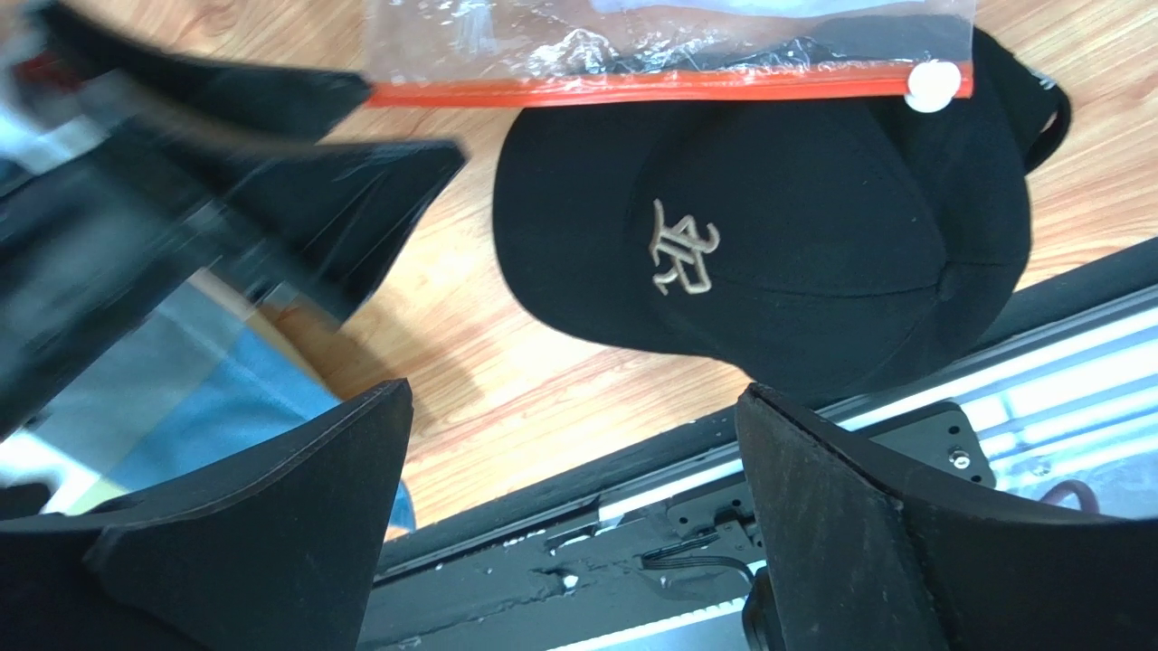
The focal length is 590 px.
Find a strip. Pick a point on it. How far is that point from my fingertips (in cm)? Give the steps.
Where the fingertips would meet: pixel (569, 391), depth ≈ 14.9 cm
Strip: pixel (667, 89), depth ≈ 24.5 cm
Ahead = object depth - fingertip depth = 24.5 - 14.9 = 9.6 cm
Right of the fingertips ≈ 4.1 cm
Down from the fingertips ≈ -11.6 cm
Straight-line distance = sqrt(ahead^2 + right^2 + down^2) = sqrt(9.6^2 + 4.1^2 + (-11.6)^2) = 15.6 cm
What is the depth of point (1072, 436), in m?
0.344
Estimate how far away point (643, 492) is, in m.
0.423
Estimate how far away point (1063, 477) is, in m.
0.355
